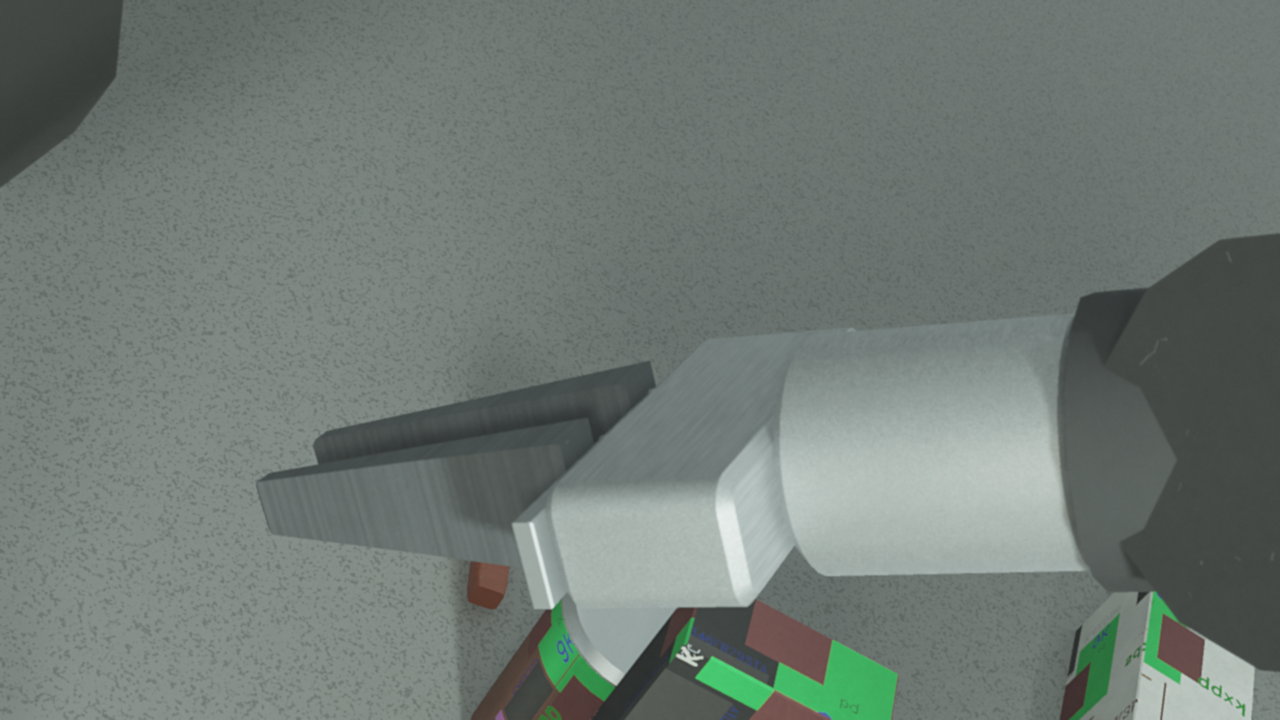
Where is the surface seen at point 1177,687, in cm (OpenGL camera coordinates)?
(26.9, -16.4, -95.0)

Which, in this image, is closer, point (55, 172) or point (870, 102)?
point (55, 172)

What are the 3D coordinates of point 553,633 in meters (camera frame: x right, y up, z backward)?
(-0.035, -0.110, -0.762)

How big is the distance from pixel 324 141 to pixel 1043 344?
681 mm

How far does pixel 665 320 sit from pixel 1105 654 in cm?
30.7

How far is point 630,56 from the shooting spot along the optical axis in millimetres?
1275

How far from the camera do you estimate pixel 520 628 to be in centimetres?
88.6

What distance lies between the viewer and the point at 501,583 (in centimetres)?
87.9

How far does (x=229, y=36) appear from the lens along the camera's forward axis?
1.09 metres

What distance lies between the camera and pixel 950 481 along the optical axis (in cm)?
45.4

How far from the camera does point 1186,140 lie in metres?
1.58

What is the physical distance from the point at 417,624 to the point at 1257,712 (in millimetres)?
522

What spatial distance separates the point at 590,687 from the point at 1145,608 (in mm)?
371

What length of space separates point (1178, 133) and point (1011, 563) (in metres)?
1.20

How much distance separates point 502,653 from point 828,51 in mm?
678

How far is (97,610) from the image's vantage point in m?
0.79

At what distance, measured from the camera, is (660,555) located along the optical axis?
0.46 meters

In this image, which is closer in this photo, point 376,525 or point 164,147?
point 376,525

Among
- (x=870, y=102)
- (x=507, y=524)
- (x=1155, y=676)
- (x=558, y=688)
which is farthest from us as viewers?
(x=870, y=102)

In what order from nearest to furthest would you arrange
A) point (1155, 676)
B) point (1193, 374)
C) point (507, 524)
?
1. point (1193, 374)
2. point (507, 524)
3. point (1155, 676)

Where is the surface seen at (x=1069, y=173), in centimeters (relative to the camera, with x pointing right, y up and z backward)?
(32.8, 14.2, -144.7)

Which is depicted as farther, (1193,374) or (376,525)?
(376,525)

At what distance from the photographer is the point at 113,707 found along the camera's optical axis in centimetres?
76.0
